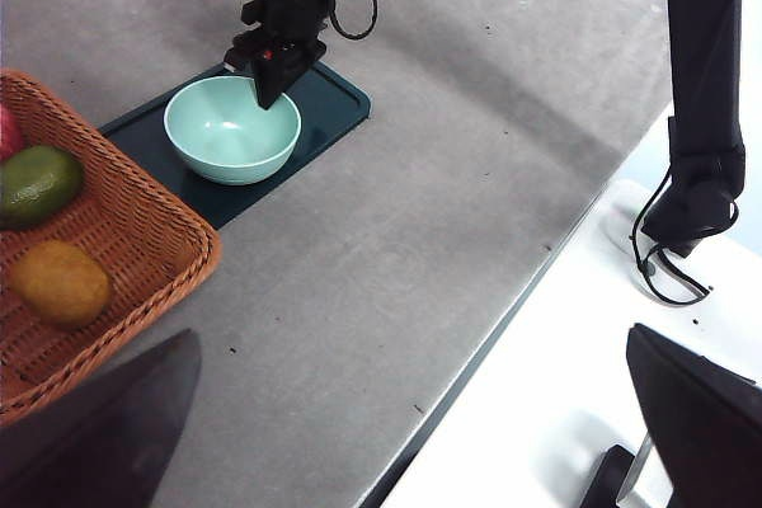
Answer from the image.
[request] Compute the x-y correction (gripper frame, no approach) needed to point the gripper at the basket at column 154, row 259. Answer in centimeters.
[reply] 22.5 cm to the left; 14.7 cm down.
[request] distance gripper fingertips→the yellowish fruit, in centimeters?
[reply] 40.0 cm.
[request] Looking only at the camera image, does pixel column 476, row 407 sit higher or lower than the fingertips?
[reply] Lower.
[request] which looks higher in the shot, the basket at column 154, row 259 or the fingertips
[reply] The basket at column 154, row 259.
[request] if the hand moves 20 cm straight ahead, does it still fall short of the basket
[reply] Yes.
